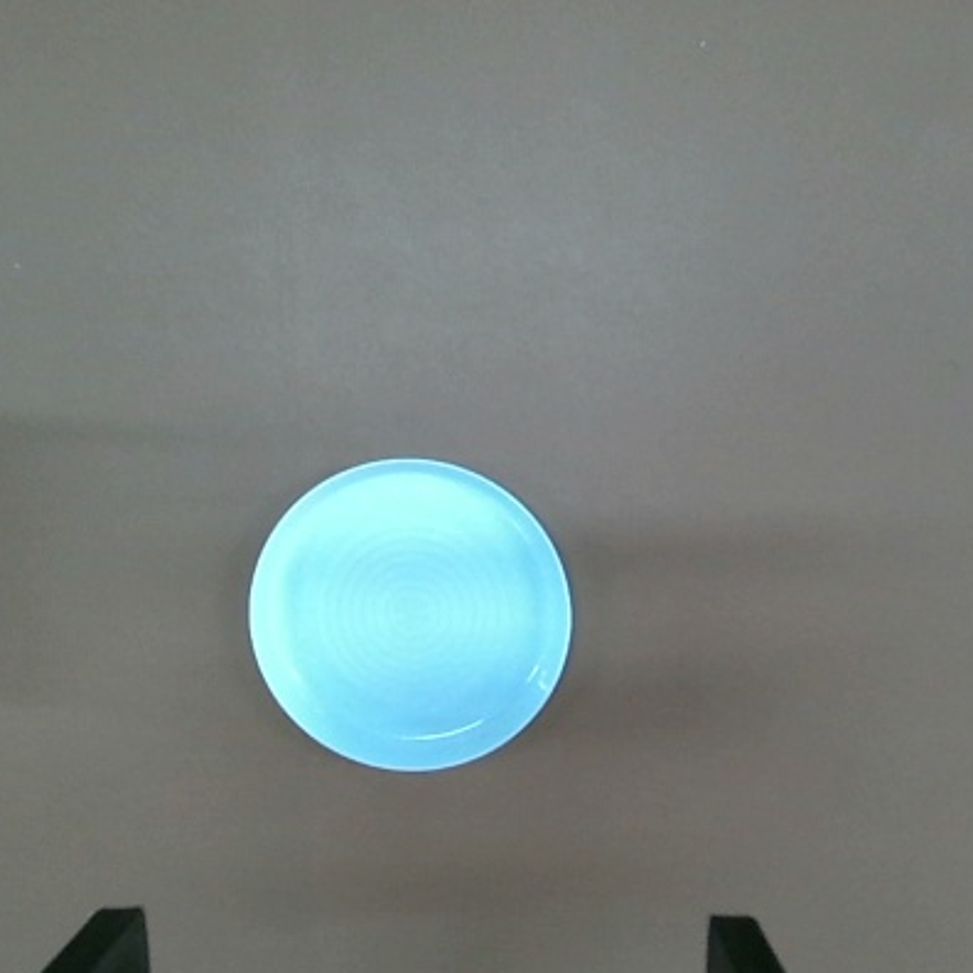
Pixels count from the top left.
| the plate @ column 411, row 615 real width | 18.9 centimetres |
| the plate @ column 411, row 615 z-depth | 56.4 centimetres |
